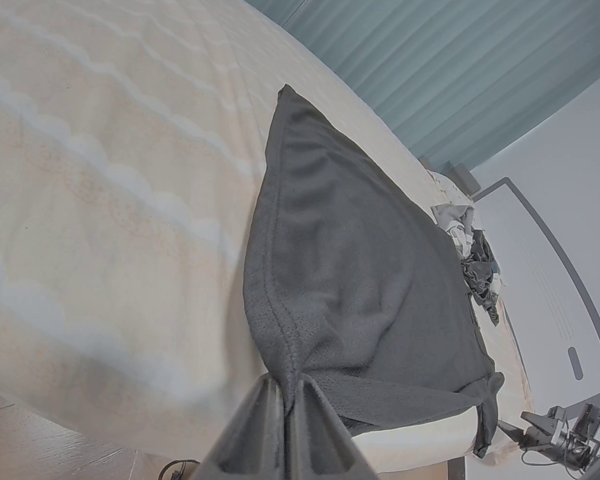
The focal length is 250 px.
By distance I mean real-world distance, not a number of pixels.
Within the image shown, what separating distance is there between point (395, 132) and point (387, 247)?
168.3 cm

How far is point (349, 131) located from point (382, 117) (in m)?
1.322

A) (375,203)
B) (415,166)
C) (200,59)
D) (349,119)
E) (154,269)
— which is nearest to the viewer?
(154,269)

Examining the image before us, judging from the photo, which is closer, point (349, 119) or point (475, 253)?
point (349, 119)

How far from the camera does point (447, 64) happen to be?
125.8cm

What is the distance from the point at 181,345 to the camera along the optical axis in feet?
0.311

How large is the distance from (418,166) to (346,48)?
839 mm

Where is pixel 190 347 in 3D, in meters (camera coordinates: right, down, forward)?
(-0.048, 0.047, 0.097)

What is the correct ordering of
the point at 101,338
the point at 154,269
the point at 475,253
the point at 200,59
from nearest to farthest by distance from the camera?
the point at 101,338 → the point at 154,269 → the point at 200,59 → the point at 475,253

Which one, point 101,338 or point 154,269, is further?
point 154,269

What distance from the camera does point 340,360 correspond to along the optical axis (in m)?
0.145

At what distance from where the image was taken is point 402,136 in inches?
65.87

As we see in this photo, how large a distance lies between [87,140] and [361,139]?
0.546 metres

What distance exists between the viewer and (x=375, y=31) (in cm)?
118.3

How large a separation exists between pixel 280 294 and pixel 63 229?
112mm

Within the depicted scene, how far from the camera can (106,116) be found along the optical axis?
0.383ft

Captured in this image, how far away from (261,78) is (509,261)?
1618mm

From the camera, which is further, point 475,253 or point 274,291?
point 475,253

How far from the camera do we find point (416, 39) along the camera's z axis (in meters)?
1.182

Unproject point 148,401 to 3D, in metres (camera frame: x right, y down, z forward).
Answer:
(-0.061, 0.065, 0.078)

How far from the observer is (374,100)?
1498 millimetres

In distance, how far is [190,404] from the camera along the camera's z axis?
0.088 meters

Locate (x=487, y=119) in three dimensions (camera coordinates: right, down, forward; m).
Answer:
(1.379, -0.886, 1.476)
